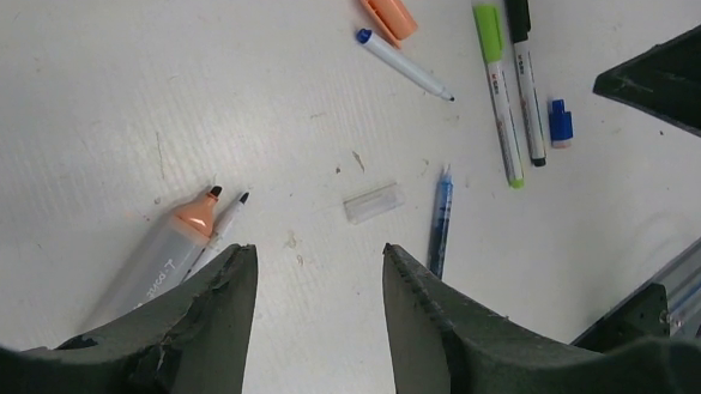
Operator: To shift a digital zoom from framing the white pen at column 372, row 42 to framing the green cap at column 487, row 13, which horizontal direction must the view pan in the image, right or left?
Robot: Right.
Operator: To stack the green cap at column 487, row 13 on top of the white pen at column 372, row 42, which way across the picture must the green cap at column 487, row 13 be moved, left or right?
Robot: Left.
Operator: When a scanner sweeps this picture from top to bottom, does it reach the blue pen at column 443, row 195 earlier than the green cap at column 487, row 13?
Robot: No.
